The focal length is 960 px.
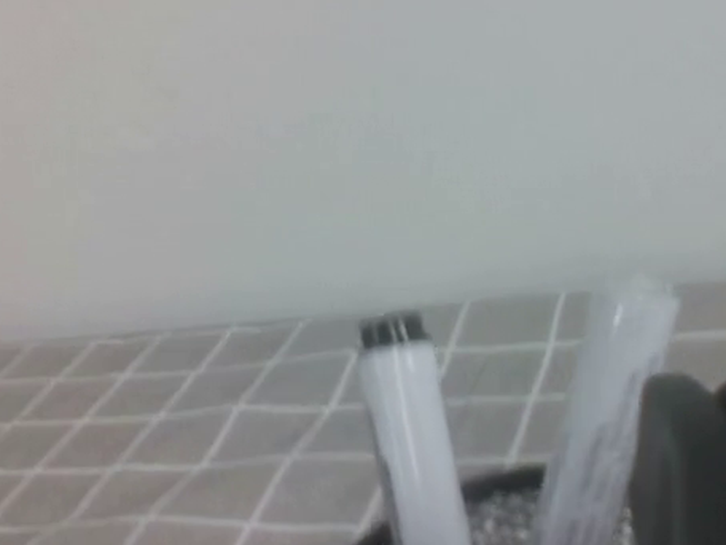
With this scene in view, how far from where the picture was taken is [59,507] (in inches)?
17.09

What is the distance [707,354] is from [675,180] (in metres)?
0.083

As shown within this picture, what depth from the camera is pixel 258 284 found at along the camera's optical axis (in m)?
0.549

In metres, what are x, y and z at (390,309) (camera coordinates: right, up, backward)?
(0.015, -0.021, -0.526)

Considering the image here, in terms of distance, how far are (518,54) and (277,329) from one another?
0.668 ft

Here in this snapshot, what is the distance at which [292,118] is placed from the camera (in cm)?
48.5

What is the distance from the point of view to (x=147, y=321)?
59.1 centimetres

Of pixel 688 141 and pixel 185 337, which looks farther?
pixel 185 337

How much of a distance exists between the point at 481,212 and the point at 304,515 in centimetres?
18.1

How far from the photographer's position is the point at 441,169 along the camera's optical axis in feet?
1.549

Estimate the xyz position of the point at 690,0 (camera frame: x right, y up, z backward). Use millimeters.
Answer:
(134, 111, -391)

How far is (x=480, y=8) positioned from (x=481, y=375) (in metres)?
0.164

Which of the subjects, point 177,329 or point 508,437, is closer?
point 508,437

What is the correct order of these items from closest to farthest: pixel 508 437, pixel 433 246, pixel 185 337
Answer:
pixel 508 437
pixel 433 246
pixel 185 337

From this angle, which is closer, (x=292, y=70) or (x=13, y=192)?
(x=292, y=70)

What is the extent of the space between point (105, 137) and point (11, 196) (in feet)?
0.277

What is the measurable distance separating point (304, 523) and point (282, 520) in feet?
0.035

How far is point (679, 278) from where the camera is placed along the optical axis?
460mm

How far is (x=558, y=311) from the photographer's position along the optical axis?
474 mm

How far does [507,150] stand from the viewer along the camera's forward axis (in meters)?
0.455

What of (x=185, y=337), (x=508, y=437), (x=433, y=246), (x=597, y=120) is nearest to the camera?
(x=508, y=437)

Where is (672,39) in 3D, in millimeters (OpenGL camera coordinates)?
(130, 98, -402)

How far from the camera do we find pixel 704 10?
0.391 metres
